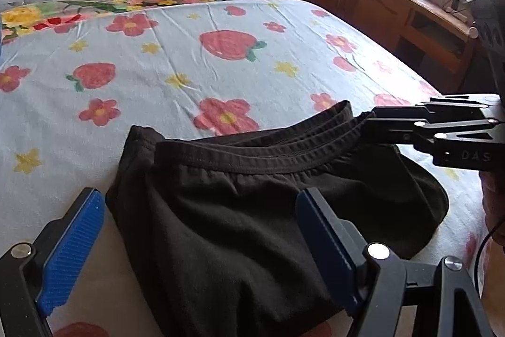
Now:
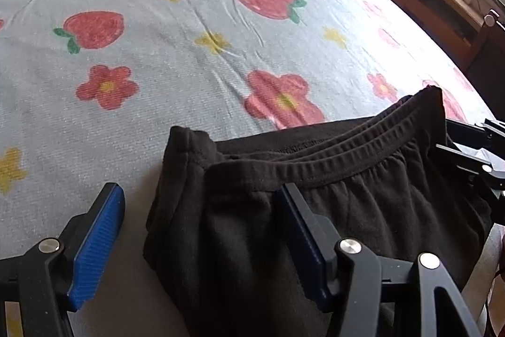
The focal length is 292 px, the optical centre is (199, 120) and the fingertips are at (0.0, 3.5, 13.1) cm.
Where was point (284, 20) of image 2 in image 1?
[241, 60]
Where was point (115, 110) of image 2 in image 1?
[103, 126]
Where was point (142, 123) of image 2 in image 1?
[119, 133]
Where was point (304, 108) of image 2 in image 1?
[242, 122]
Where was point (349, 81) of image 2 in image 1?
[290, 101]
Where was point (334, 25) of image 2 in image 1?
[288, 59]
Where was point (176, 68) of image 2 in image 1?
[147, 99]
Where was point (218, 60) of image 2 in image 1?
[179, 93]
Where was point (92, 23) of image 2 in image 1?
[93, 71]
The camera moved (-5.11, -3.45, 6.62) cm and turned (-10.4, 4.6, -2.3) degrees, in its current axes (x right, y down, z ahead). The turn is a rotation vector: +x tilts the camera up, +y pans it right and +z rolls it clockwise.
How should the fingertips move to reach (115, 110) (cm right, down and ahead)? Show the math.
Match in image 1: (103, 126)
Lens distortion: small
Without the rotation = (103, 126) rotated by (10.4, -4.6, 2.3) degrees = (76, 67)
Parallax in y = 67 − 110 = -43 px
Pixels from centre = 67 − 120 = -53 px
Depth = (focal length × move down − pixels from centre × move ahead) / parallax = (292 × (-3.45) − (-53) × 6.62) / (-43) = (-1007.4 − (-350.86)) / (-43) = -656.54 / (-43) = 15.3 cm
Right of the camera = (x − centre x) × depth / focal length = (115 − 199) × 15.3 / 292 = -4.4 cm
Down from the camera = (y − centre y) × depth / focal length = (110 − 120) × 15.3 / 292 = -0.5 cm
Offset = (right, down, depth) − fingertips = (-4.4, -0.5, 15.3) − (0.0, 3.5, 13.1) = (-4.4, -4.0, 2.2) cm
Would closing now pinch that exact spot? no
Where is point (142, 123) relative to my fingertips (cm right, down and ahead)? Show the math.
Match in image 1: (119, 133)
Lens distortion: small
Without the rotation = (119, 133) rotated by (10.4, -4.6, 2.3) degrees = (93, 76)
Parallax in x = 93 − 142 = -49 px
Pixels from centre = 93 − 199 = -106 px
Depth = (focal length × move right − pixels from centre × move ahead) / parallax = (292 × (-5.11) − (-106) × 6.62) / (-49) = (-1492.12 − (-701.72)) / (-49) = -790.4 / (-49) = 16.1 cm
Right of the camera = (x − centre x) × depth / focal length = (142 − 199) × 16.1 / 292 = -3.1 cm
Down from the camera = (y − centre y) × depth / focal length = (123 − 120) × 16.1 / 292 = 0.2 cm
Offset = (right, down, depth) − fingertips = (-3.1, 0.2, 16.1) − (0.0, 3.5, 13.1) = (-3.1, -3.3, 3.0) cm
Would closing now pinch that exact spot? no
